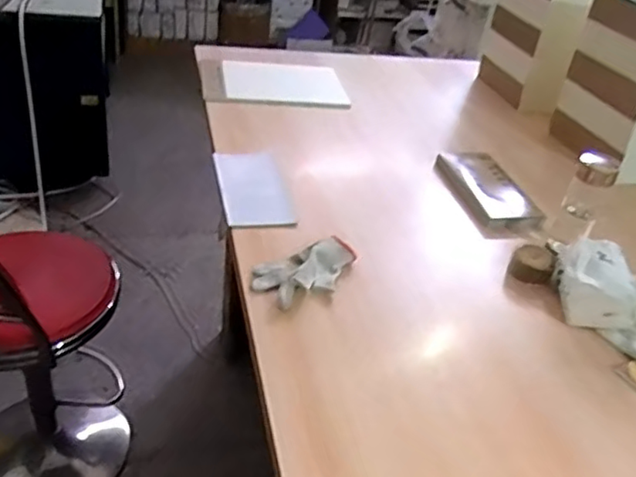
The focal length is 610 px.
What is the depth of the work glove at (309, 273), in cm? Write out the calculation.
Endpoints: (253, 291), (353, 249)
Real span ~ 17.0 cm
Apparent span = sqrt((353 - 253)**2 + (291 - 249)**2) = 108 px
Depth = focal length * real span / apparent span = 610 * 17.0 / 108 = 96.0 cm
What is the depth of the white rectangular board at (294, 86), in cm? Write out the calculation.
Endpoints: (222, 80), (344, 88)
Real span ~ 32.5 cm
Apparent span = sqrt((344 - 222)**2 + (88 - 80)**2) = 122 px
Depth = focal length * real span / apparent span = 610 * 32.5 / 122 = 162.5 cm
